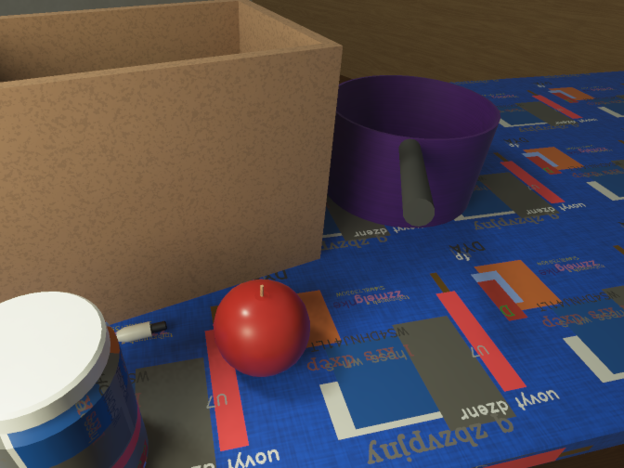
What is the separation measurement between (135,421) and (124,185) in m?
0.165

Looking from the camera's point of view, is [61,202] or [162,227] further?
[162,227]

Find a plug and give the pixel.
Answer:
[140,331]

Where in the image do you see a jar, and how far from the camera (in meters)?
(41, 387), 0.200 meters

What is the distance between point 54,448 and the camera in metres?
0.208

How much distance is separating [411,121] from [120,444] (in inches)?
21.97

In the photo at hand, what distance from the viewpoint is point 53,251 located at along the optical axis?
32.3 centimetres

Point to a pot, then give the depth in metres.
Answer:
(377,153), 0.490 metres

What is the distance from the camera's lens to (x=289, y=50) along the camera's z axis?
1.096 ft

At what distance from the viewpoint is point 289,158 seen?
15.21 inches

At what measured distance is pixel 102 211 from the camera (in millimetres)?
325

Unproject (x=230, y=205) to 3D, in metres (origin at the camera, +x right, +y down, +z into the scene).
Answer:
(-0.071, -0.025, 0.383)

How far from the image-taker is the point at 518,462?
1.122 ft

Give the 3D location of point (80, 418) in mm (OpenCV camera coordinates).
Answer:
(-114, 91, 211)

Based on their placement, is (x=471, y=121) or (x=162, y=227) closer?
(x=162, y=227)

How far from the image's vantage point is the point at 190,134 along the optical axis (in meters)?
0.327

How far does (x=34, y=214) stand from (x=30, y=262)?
43 mm

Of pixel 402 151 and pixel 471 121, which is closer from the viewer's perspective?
pixel 402 151

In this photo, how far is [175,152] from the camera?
32.9 centimetres

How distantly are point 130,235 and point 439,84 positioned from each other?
46.1 centimetres
